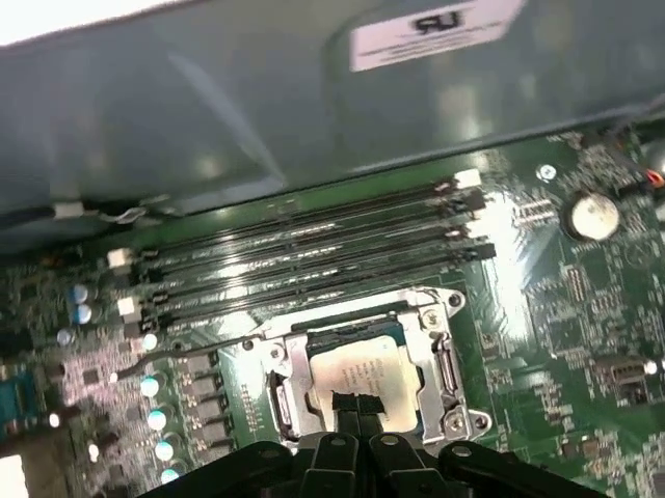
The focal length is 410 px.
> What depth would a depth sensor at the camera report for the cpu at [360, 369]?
17.7 cm.
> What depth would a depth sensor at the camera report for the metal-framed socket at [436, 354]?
17.9 cm.
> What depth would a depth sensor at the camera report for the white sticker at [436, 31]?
7.4 cm.
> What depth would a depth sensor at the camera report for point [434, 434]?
17.7 cm.
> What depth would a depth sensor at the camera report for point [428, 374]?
17.8 cm.
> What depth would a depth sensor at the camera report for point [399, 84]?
9.5 cm.
